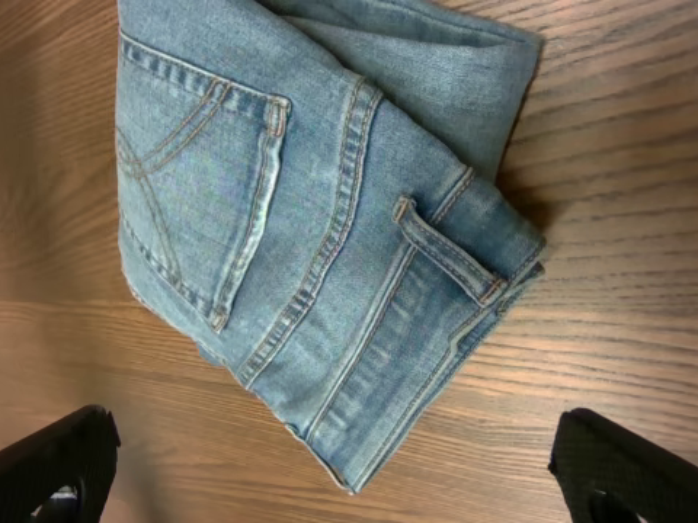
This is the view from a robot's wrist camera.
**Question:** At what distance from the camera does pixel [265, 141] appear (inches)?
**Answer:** 7.7 in

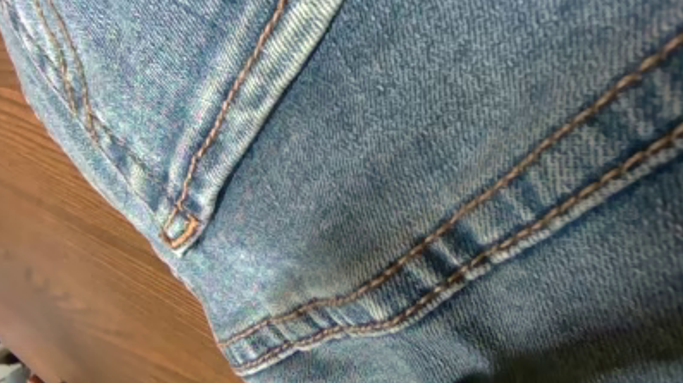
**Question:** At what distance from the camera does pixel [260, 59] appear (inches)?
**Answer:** 3.2 in

